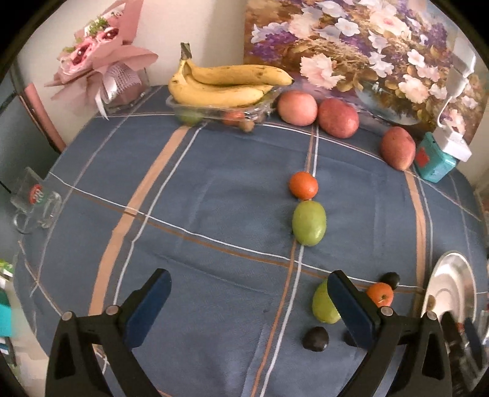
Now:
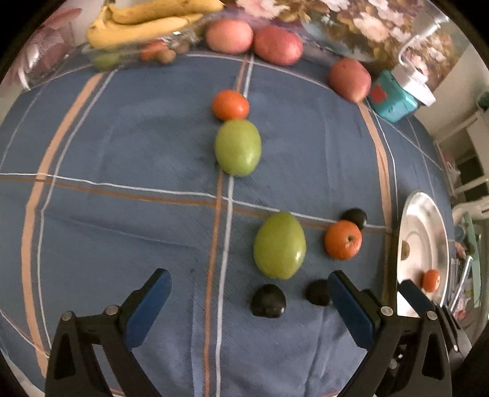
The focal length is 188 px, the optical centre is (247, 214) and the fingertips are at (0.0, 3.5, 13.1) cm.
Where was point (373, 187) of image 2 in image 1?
[411, 253]
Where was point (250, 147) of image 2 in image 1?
[319, 226]
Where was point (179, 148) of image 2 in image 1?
[262, 217]
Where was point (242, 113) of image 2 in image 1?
[313, 193]
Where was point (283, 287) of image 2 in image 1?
[329, 330]
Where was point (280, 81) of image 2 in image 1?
[341, 157]
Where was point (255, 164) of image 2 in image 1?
[320, 238]
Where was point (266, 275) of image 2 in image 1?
[318, 319]
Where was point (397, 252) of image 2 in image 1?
[423, 305]
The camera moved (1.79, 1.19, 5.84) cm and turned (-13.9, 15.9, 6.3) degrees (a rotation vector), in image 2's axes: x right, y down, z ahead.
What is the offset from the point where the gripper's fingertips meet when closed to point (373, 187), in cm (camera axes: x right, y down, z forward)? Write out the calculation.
In image 1: (411, 253)
Lens distortion: too large to triangulate
Depth ≈ 20.2 cm
Right of the camera ≈ 16.3 cm
Down from the camera ≈ -3.4 cm
From the fingertips = (right, down, depth) − fingertips = (16.3, -3.4, 20.2) − (0.0, 3.5, 13.1) = (16.3, -6.9, 7.1) cm
Between the fingers? no
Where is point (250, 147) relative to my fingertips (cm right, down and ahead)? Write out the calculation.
In image 1: (319, 226)
Lens distortion: too large to triangulate
Depth ≈ 14.0 cm
Right of the camera ≈ 0.3 cm
Down from the camera ≈ -5.2 cm
From the fingertips = (right, down, depth) − fingertips = (0.3, -5.2, 14.0) − (0.0, 3.5, 13.1) = (0.3, -8.7, 0.9) cm
Between the fingers? no
